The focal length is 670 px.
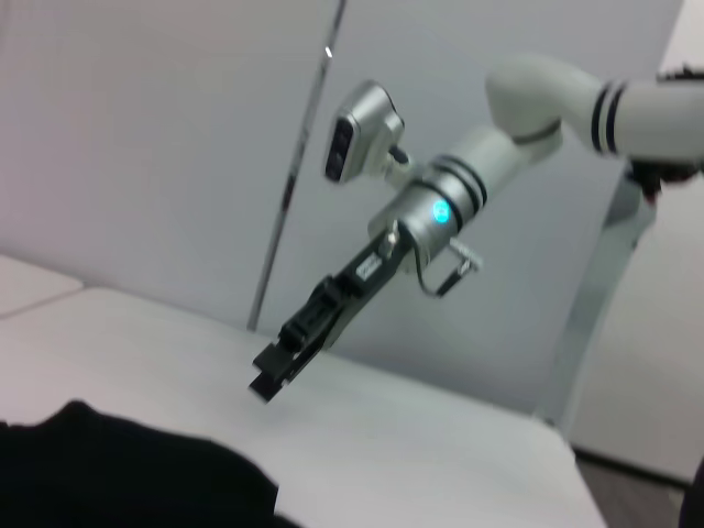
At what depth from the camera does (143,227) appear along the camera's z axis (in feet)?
2.683

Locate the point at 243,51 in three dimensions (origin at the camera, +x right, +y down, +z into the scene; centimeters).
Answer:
(-11.5, -24.7, 76.7)

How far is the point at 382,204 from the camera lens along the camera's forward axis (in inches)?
30.78

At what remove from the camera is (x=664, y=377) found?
2663mm

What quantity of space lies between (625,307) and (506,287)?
2.014m

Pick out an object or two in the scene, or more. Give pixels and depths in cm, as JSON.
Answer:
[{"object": "shirt", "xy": [122, 473], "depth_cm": 42.6}]

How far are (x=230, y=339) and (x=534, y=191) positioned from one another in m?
0.385

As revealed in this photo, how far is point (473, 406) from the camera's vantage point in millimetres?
767

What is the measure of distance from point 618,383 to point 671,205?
0.714 meters

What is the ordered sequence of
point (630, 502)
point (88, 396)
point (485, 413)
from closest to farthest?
point (88, 396), point (485, 413), point (630, 502)

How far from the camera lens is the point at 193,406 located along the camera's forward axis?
0.573m

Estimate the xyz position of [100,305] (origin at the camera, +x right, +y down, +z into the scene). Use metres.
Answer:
(-0.274, 0.042, 0.758)

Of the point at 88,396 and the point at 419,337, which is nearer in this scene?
the point at 88,396

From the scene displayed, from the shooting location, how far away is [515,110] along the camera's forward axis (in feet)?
1.826

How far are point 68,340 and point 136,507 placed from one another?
29.5 centimetres

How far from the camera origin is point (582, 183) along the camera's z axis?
0.762 metres

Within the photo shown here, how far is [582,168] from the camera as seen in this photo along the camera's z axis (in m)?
0.759

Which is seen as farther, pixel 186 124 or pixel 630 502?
pixel 630 502
